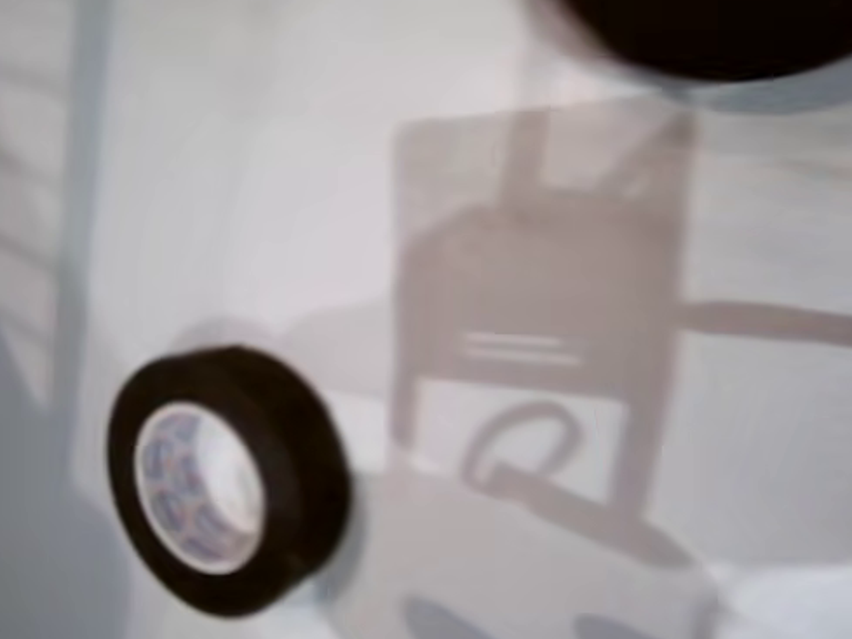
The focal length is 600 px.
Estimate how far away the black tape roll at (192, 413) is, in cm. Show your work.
True size ≈ 6.5 cm
Edge pixels: (188, 354), (271, 601)
Apparent size = √((271 − 188)² + (601 − 354)²) = 261 px
Depth = focal length × true size ÷ apparent size = 600 × 6.5 ÷ 261 = 14.9 cm
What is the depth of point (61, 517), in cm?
24.2
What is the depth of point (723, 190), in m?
0.10
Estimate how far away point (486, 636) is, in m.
0.14
